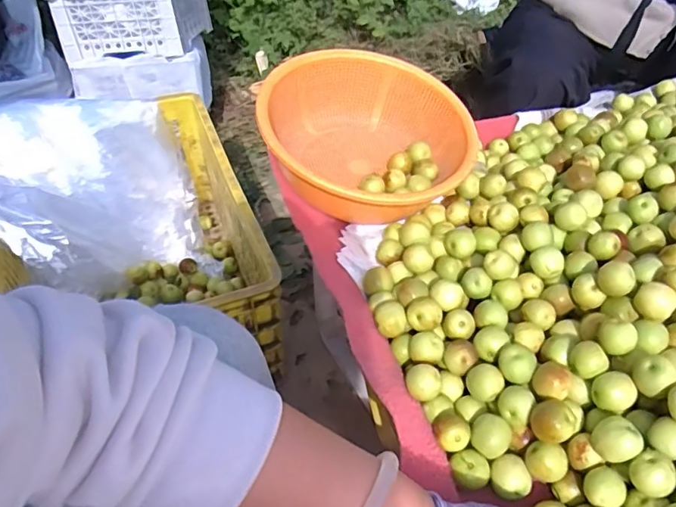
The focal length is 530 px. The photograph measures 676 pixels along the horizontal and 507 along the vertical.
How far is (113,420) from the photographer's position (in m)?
0.271

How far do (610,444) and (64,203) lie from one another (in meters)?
0.823

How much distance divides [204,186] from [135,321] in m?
0.952

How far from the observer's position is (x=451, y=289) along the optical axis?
1.750 ft

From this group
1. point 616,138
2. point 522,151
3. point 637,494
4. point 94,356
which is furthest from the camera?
point 522,151

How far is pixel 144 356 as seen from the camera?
28.7cm

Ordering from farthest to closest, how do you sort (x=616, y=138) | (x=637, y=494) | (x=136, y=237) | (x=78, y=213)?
(x=136, y=237), (x=78, y=213), (x=616, y=138), (x=637, y=494)

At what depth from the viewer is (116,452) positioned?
27.3 cm

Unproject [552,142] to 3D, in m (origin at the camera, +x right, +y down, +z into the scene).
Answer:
(0.321, -0.166, 0.776)

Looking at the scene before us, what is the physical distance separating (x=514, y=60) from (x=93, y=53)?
1.021 meters

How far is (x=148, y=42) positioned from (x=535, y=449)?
1289 millimetres

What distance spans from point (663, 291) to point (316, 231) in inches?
14.37

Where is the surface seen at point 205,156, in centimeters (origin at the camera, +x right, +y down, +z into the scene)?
(-28.0, -20.7, 115.8)

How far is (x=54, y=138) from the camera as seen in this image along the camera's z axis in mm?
949

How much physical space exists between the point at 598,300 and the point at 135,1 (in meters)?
1.240

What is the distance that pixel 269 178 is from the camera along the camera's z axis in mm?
1341

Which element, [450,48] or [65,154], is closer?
[65,154]

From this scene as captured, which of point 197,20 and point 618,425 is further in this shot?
point 197,20

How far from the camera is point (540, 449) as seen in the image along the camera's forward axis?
1.397 feet

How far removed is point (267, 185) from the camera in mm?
1327

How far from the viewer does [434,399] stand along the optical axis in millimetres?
473

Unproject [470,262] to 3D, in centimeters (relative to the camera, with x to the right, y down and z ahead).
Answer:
(15.1, 1.1, 59.5)

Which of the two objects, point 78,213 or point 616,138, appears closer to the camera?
point 616,138
